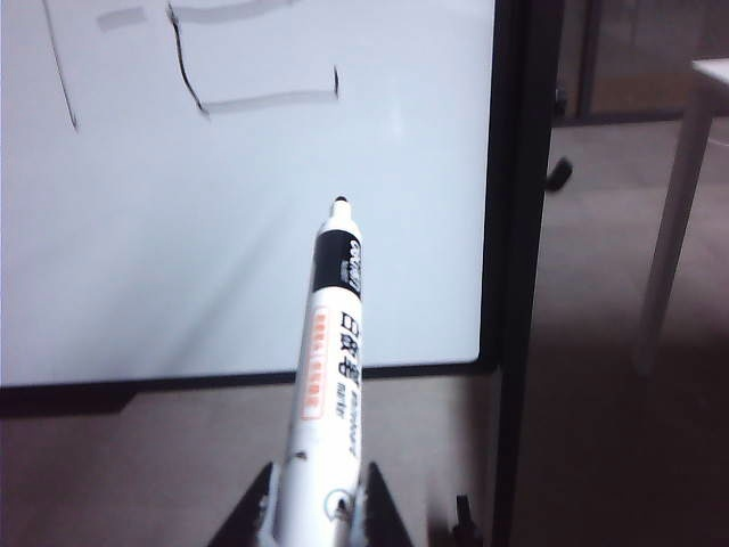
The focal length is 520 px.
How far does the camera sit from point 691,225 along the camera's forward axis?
1984 mm

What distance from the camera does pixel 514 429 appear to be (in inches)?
19.10

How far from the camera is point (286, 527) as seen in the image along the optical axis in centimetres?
8.3

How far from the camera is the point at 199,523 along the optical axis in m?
1.123

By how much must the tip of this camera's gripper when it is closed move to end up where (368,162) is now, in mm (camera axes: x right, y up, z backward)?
(7, 114, -265)

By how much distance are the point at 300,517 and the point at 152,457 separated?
1.384 m

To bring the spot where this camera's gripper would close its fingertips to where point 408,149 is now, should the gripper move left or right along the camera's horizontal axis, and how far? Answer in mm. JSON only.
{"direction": "right", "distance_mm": 35}

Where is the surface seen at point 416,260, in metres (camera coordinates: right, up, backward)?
(0.035, 0.009, -0.404)

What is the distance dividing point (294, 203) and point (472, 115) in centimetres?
13.8

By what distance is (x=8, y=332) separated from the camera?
44.1 cm

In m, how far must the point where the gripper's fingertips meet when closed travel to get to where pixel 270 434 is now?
1.298

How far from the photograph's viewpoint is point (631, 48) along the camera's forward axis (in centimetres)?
281.7

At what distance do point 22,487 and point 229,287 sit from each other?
121.2cm

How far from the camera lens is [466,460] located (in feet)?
3.935

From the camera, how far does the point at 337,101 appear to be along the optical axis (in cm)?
33.9

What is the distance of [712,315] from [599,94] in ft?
6.073

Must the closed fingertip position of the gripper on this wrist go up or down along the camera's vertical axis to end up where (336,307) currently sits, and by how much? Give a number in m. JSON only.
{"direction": "up", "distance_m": 0.029}

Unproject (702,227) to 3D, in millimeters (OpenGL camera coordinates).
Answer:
(1247, 168, -1960)

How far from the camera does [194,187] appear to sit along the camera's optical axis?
371mm

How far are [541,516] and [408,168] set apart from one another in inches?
37.29

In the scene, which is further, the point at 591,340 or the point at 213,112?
the point at 591,340

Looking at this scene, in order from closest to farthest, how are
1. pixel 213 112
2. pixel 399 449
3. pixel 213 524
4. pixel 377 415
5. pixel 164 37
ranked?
pixel 164 37, pixel 213 112, pixel 213 524, pixel 399 449, pixel 377 415

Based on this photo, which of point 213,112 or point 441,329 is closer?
point 213,112

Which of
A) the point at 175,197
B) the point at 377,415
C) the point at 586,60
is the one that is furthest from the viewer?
the point at 586,60

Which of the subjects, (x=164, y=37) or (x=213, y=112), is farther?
(x=213, y=112)

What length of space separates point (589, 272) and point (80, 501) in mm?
1622

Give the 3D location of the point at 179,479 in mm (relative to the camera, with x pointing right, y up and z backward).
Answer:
(-451, -488, -1226)
